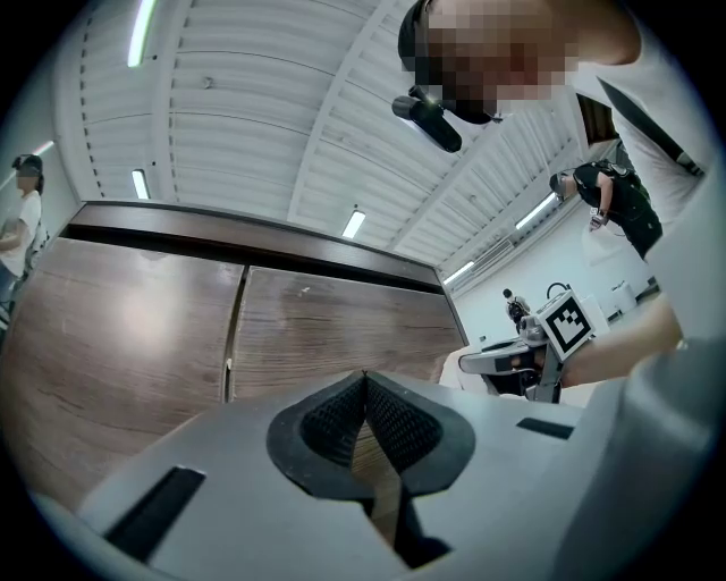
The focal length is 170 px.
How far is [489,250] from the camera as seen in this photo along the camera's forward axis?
389.1 cm

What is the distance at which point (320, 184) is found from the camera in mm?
2186

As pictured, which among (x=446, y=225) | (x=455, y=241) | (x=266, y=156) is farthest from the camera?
(x=455, y=241)

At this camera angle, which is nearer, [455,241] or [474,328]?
[455,241]

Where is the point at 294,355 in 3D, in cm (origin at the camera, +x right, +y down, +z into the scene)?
(-7.3, 7.1, 16.5)

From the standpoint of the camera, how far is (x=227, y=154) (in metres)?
1.49

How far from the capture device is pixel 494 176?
2.26m

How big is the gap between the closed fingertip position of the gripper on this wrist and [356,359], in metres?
0.09

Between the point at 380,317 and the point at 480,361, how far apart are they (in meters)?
0.16

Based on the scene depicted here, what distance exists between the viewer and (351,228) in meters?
2.54

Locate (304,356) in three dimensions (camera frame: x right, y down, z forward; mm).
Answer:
(-63, 73, 169)

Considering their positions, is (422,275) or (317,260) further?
(422,275)

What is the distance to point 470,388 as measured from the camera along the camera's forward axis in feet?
0.68

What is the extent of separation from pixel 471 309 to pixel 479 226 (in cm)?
267.0

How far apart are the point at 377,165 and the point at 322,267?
2484mm

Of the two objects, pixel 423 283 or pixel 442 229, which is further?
pixel 442 229

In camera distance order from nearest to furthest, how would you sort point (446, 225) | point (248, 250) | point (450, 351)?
point (248, 250) < point (450, 351) < point (446, 225)

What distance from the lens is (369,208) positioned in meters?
2.67

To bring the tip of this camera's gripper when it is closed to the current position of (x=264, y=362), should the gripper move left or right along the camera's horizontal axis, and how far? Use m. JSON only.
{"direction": "left", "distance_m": 0.106}

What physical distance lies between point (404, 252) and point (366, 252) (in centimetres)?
363.4

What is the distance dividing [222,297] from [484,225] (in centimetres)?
451.6

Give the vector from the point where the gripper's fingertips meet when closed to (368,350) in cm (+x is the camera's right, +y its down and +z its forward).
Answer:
(-0.3, 2.5, 10.0)

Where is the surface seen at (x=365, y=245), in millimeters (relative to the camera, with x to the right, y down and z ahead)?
(3, -80, 312)

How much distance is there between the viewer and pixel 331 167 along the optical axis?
2.00 m

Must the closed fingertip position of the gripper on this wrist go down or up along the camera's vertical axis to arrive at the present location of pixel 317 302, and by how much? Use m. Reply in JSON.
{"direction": "up", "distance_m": 0.036}

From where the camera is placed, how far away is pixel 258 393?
0.425ft

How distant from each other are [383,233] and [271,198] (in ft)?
6.74
